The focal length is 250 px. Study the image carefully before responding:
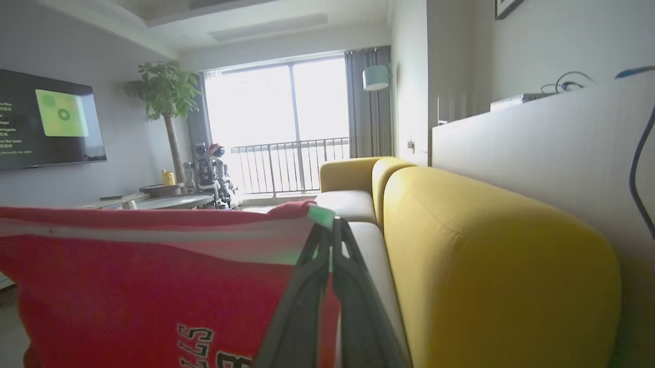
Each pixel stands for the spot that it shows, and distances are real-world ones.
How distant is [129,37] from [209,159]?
1.745m

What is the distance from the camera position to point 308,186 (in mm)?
4101

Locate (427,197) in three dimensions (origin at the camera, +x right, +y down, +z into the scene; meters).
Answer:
(0.268, -0.019, 0.681)

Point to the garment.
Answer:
[143,285]

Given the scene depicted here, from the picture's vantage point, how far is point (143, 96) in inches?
115.94

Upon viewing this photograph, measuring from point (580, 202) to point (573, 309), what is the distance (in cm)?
24.6

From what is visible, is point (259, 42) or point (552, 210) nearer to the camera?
point (552, 210)

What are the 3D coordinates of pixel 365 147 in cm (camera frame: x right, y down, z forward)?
(55.2, -82.6, 367.5)

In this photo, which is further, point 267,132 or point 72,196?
point 267,132

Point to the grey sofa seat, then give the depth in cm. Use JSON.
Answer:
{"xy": [371, 246], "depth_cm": 116.2}

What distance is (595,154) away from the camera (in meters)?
0.444

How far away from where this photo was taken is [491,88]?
51.97 inches

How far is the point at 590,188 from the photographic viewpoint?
18.27 inches

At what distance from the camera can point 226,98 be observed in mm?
3986

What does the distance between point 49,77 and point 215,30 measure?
187.2 cm

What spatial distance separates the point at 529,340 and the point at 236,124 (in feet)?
14.262

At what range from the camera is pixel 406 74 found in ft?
7.574

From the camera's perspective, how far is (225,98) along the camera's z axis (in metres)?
3.988

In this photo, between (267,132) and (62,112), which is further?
(267,132)
